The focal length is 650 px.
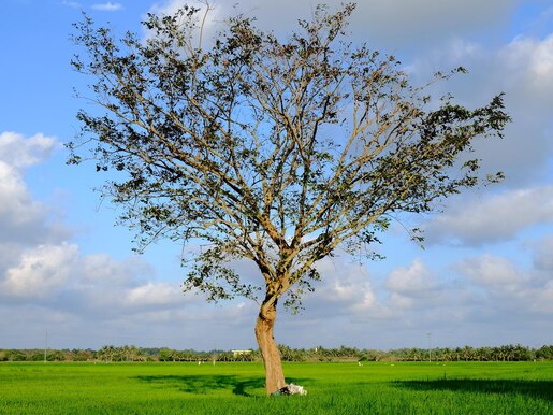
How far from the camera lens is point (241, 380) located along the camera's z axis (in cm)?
5204

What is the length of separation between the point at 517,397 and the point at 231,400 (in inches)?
388

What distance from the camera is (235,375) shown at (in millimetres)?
61373

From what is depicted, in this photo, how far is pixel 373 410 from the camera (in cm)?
1786

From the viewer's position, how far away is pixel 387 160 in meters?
29.3

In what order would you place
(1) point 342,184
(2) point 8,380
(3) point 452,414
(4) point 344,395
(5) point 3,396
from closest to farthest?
1. (3) point 452,414
2. (4) point 344,395
3. (1) point 342,184
4. (5) point 3,396
5. (2) point 8,380

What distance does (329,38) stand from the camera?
1191 inches

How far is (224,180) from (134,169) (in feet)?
14.9

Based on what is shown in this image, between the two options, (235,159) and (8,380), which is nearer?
(235,159)

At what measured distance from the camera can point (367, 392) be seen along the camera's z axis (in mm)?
25065

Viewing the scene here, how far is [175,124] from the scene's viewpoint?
2984 cm

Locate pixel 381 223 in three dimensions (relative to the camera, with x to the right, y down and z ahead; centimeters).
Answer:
(474, 70, 2920)

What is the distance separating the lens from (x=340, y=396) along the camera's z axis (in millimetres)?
23503

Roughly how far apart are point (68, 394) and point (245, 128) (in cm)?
1893

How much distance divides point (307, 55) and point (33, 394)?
2458cm

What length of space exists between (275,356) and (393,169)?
10.00 meters

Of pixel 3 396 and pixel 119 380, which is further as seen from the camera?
pixel 119 380

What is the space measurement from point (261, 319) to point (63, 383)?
93.1ft

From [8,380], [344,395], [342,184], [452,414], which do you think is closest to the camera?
[452,414]

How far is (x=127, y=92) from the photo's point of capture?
29.9 meters

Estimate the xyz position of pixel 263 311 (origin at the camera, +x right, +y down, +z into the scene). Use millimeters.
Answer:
(-572, 4621, 29061)

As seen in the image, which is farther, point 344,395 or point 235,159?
point 235,159

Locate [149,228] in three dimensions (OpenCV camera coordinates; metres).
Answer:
(-5.72, 0.95, 29.59)
